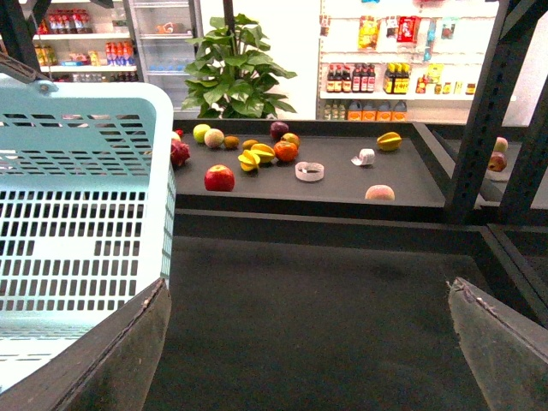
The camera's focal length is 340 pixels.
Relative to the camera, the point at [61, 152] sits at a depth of 42 cm.
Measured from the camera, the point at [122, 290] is 47 cm away.
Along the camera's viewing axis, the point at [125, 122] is 35 cm out.
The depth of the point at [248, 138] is 151 cm.
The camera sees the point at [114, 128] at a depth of 36 cm.
